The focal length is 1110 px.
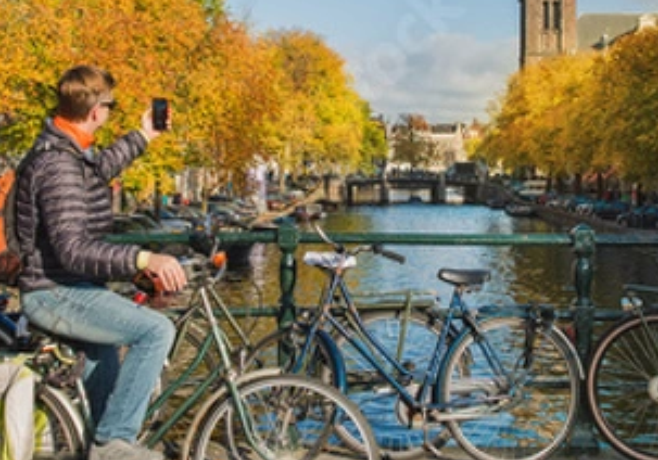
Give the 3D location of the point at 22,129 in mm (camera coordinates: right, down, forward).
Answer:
(-8098, -2679, 29452)

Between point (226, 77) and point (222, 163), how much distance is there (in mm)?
5887

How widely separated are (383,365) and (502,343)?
0.67m

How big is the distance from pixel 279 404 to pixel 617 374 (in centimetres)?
212

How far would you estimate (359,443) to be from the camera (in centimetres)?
490

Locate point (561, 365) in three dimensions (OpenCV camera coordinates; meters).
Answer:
(1.26, 0.74, 6.09)

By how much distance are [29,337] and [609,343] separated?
304 cm

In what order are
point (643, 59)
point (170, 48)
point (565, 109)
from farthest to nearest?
point (565, 109), point (643, 59), point (170, 48)

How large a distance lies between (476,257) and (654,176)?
9.86 m

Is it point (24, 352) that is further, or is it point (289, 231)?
point (289, 231)

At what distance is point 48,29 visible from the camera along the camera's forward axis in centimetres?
2848

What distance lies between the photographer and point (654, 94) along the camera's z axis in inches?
1729

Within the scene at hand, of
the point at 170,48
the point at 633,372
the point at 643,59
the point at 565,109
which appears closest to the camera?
the point at 633,372

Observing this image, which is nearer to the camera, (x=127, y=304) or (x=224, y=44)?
(x=127, y=304)

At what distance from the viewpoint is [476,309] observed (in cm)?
618

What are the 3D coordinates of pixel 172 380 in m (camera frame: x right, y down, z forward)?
(-0.74, 0.72, 5.36)

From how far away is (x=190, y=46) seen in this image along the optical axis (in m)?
31.9

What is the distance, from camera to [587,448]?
20.6 ft

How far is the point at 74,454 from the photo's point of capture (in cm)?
498

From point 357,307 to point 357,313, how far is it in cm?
6

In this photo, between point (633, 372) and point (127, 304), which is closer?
point (127, 304)

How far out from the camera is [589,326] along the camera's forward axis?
21.0 feet

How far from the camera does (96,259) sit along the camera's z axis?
4.77 meters
